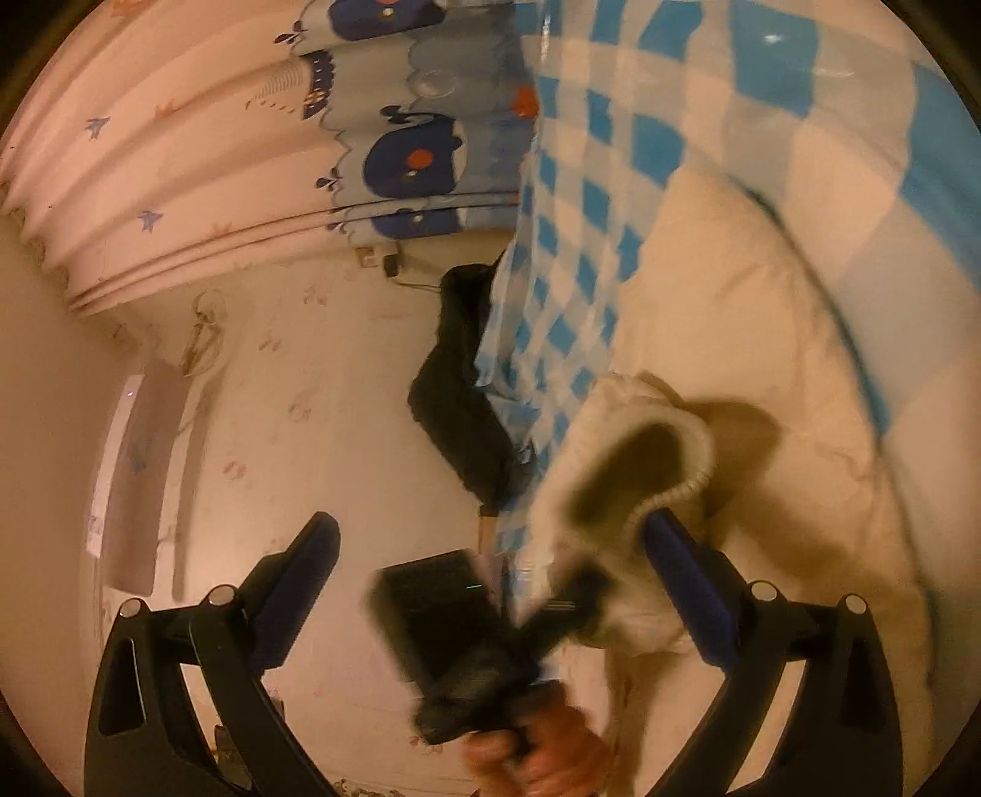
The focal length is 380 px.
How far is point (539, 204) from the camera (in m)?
0.501
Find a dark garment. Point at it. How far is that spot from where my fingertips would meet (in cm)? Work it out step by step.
Where the fingertips would meet: at (495, 515), depth ≈ 12.9 cm
Dark garment: at (454, 413), depth ≈ 96.4 cm
Forward = object depth - fingertip depth = 96.4 - 12.9 = 83.5 cm
Right of the fingertips ≈ -9.9 cm
Down from the fingertips ≈ -3.0 cm
Distance = sqrt(forward^2 + right^2 + down^2) = sqrt(83.5^2 + (-9.9)^2 + (-3.0)^2) = 84.1 cm
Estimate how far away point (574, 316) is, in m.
0.515
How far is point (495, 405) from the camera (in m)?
0.885
